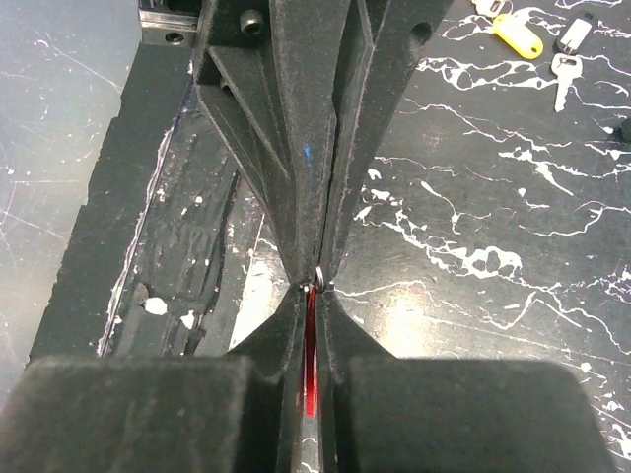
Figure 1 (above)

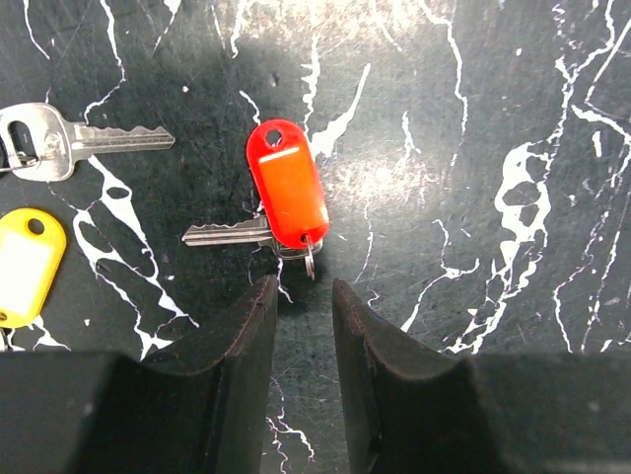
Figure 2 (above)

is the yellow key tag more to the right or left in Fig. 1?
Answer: Right
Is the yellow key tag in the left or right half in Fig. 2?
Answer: Left
